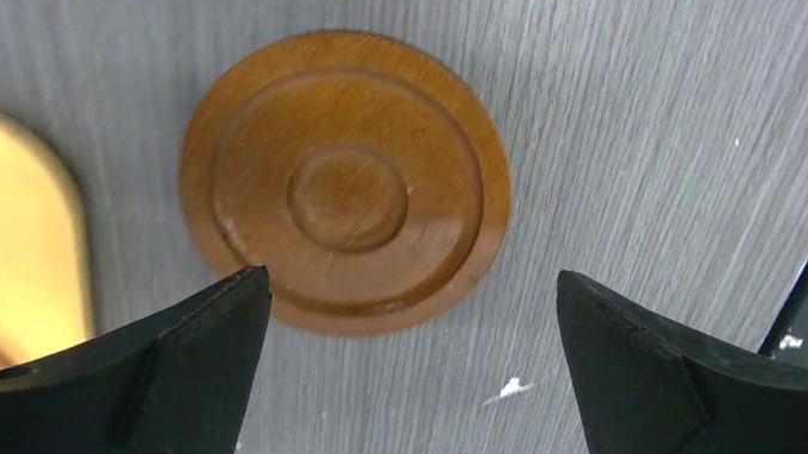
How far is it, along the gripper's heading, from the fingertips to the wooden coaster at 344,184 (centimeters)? Roughly 4 centimeters.
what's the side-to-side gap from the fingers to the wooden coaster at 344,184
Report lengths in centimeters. Left: 2 centimeters.
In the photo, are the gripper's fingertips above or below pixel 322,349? Above.
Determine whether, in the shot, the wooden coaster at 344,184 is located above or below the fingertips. Above.
